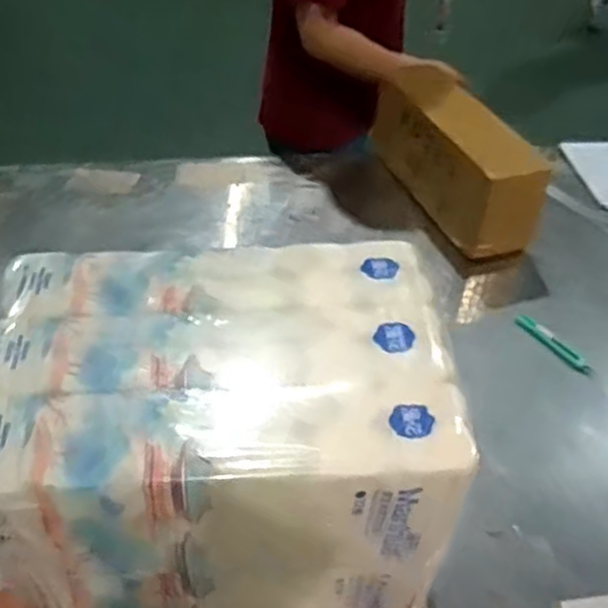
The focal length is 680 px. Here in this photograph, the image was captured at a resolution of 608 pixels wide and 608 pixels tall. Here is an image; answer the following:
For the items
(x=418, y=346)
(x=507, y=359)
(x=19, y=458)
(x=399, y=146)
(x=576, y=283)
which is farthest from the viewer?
(x=399, y=146)

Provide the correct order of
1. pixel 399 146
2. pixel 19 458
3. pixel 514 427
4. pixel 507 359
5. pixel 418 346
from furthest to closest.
pixel 399 146 → pixel 507 359 → pixel 514 427 → pixel 418 346 → pixel 19 458

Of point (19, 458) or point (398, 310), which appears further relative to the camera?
point (398, 310)

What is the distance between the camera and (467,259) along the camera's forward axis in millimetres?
1141

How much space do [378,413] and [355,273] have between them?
0.560ft

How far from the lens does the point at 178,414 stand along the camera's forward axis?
500mm

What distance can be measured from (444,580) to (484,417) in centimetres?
25.4

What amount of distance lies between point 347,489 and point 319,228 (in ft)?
2.455

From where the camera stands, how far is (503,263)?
113.0cm

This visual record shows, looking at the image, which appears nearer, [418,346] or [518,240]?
[418,346]

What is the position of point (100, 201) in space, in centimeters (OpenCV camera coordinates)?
(-37.3, -17.9, 125.9)

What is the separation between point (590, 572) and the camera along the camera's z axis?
69.7cm

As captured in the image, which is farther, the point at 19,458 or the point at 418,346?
the point at 418,346

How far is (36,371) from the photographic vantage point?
52.0 centimetres

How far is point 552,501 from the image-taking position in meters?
0.772

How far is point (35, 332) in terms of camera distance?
1.836 ft

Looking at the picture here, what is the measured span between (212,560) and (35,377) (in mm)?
204

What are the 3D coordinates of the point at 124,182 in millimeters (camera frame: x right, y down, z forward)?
(-333, -215, 1284)

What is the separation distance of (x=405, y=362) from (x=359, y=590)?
207 millimetres

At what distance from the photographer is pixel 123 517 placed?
0.455 m

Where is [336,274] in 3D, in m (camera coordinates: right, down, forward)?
(0.027, -0.022, 0.643)

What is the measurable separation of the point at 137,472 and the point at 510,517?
0.471m

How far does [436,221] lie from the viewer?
1.183 metres
